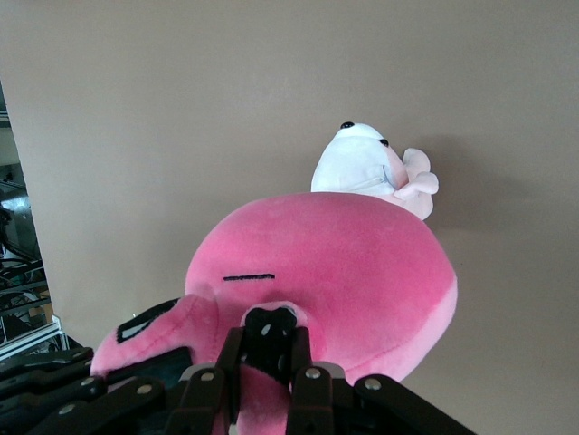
The range from the camera to the spot at pixel (x=306, y=377) is 11.5cm.
Checking the spot at pixel (x=147, y=258) against the spot at pixel (x=337, y=26), the one with less depth is the spot at pixel (x=337, y=26).
From the viewpoint of this photo, the spot at pixel (x=143, y=334) is 14.8cm away.
The spot at pixel (x=410, y=384) lies at roughly 55.2cm from the camera.
In this image, the depth of the spot at pixel (x=513, y=375) is roughly 46.3cm.
From the viewpoint of this photo, the spot at pixel (x=272, y=255) is 19.1cm away.
